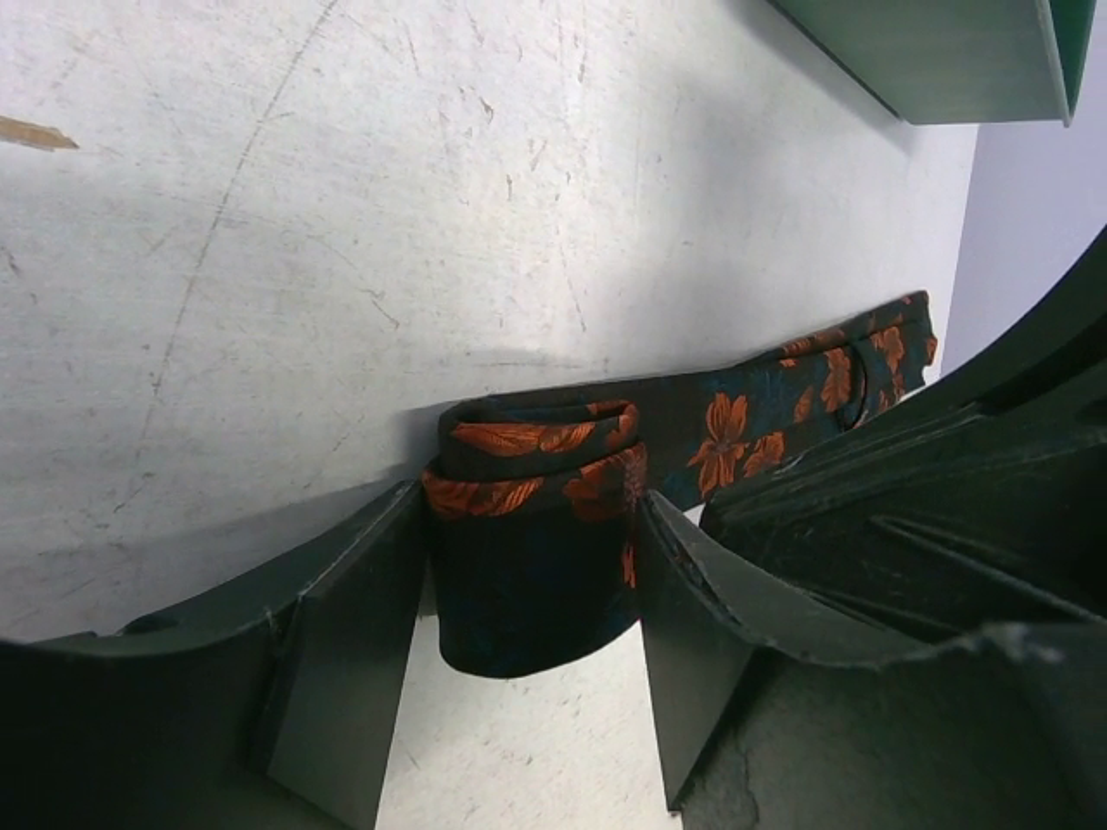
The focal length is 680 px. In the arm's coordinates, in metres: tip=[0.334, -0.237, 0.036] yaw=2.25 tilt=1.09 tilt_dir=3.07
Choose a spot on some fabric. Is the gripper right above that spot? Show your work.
Fabric: at (537, 479)
Spot straight below the gripper: (527, 500)
Error right in the image ~ -0.009 m
Error up in the image ~ 0.008 m
Image right, in the arm's axes = (cos(yaw), sin(yaw)) = (cos(2.25), sin(2.25)) = (-0.628, 0.778)
Image up, in the arm's axes = (-sin(yaw), cos(yaw)) = (-0.778, -0.628)
Move = error right * image right + error up * image up = -0.009 * (-0.628, 0.778) + 0.008 * (-0.778, -0.628) = (-0.001, -0.012) m
Goal = tip + move = (0.334, -0.237) + (-0.001, -0.012) = (0.333, -0.249) m
Length of the move = sqrt((-0.001)**2 + (-0.012)**2) = 0.012 m
Lined up (within 0.02 m)? 0.012 < 0.02, so yes
